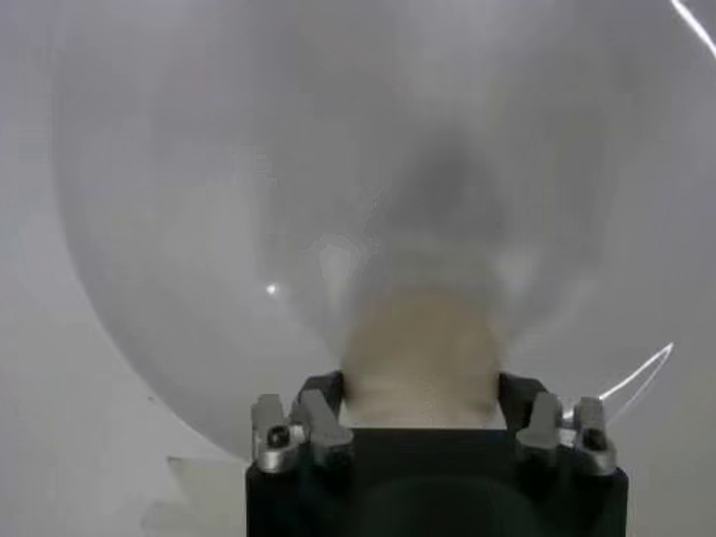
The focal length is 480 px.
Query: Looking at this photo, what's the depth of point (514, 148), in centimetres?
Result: About 23.4 cm from the camera.
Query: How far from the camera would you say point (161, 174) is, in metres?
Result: Somewhere near 0.225 m.
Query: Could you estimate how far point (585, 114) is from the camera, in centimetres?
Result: 23.1 cm from the camera.
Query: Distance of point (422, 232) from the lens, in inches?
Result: Roughly 9.5 in.
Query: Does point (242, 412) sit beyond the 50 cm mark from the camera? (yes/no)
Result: no
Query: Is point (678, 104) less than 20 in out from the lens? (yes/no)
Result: yes
